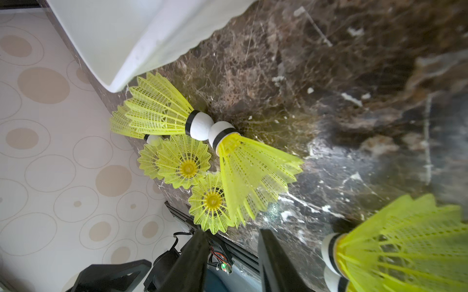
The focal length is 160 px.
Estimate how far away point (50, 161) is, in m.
0.49
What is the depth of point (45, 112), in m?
0.50
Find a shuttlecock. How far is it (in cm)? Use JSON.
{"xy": [161, 114], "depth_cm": 15.5}
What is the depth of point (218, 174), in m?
0.22
